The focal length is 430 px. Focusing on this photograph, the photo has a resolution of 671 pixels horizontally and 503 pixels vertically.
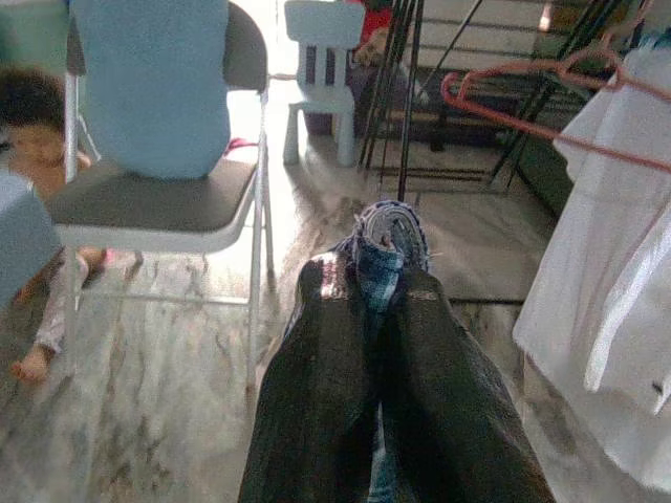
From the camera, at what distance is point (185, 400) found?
2.891ft

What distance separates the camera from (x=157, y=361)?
0.948 meters

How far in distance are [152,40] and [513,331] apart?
98.4 centimetres

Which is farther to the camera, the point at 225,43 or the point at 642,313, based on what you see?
the point at 225,43

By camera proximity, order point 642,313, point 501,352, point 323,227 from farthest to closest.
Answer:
point 323,227
point 501,352
point 642,313

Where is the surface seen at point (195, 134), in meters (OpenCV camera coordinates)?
(-0.274, -0.224, 0.818)

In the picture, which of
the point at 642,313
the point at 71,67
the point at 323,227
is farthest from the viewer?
the point at 323,227

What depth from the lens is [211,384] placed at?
91.4 centimetres

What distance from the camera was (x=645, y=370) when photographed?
69.2cm

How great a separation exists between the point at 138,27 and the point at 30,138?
431mm

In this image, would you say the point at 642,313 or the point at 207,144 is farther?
the point at 207,144

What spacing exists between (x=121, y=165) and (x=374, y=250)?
2.891ft

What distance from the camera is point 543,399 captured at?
37.74 inches

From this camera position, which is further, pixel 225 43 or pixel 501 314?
pixel 501 314

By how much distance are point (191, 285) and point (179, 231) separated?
470 mm

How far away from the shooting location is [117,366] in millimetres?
928

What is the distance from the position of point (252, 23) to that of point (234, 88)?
12.7 centimetres

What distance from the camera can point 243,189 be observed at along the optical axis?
843mm

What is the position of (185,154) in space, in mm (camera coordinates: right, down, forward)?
(-297, -187, 826)

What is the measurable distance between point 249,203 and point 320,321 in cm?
79.7

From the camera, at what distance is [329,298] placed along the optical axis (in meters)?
0.073

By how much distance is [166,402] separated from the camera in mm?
877

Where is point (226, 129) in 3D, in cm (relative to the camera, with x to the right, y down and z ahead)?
(-22.2, -24.3, 84.9)
